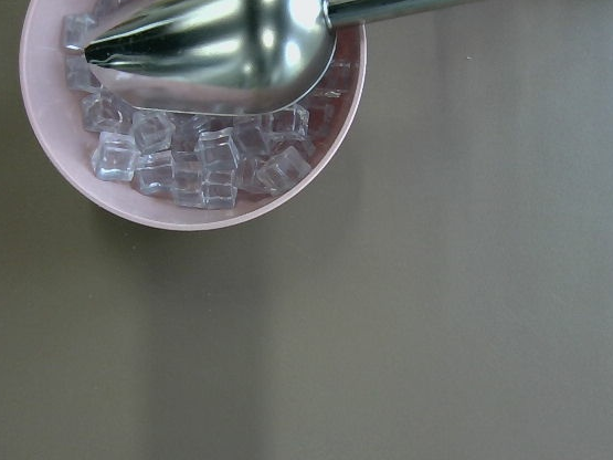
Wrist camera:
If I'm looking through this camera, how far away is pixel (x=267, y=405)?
383 millimetres
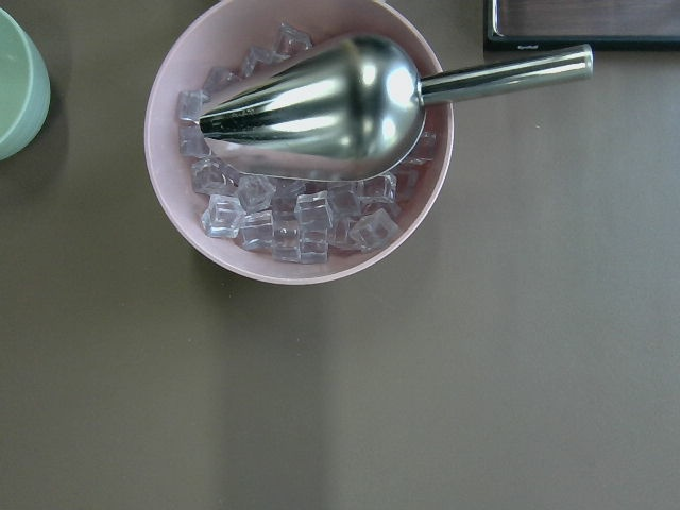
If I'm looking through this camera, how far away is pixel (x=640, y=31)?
400 millimetres
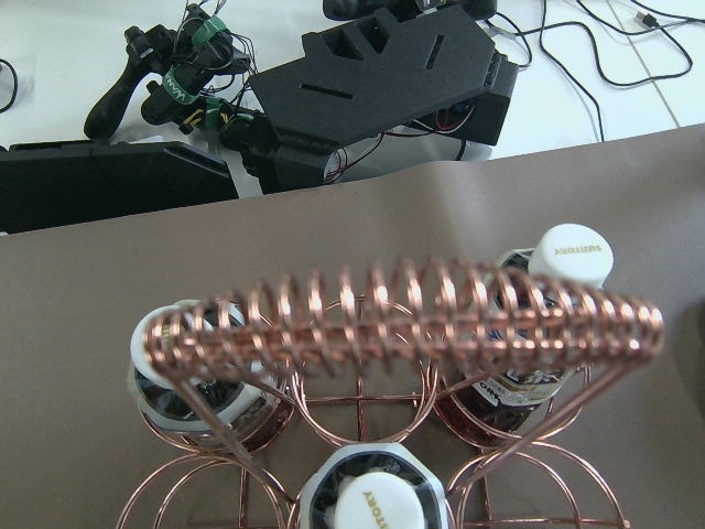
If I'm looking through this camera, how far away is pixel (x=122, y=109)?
598 millimetres
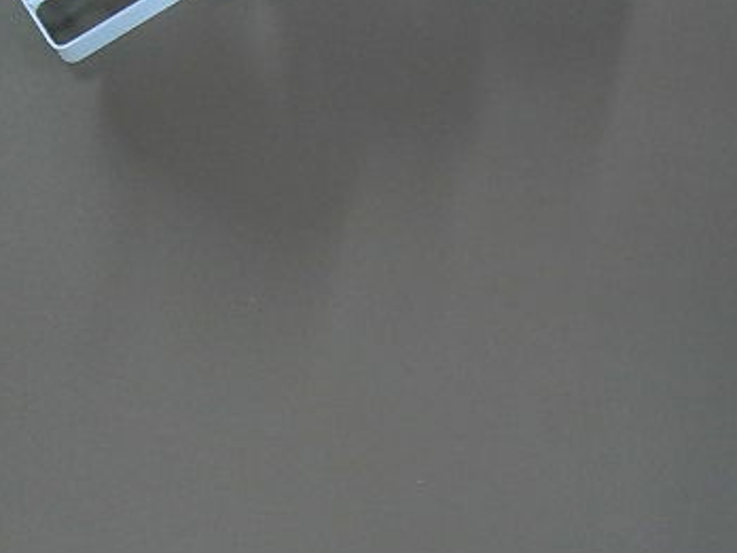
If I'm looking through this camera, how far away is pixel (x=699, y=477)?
381 millimetres
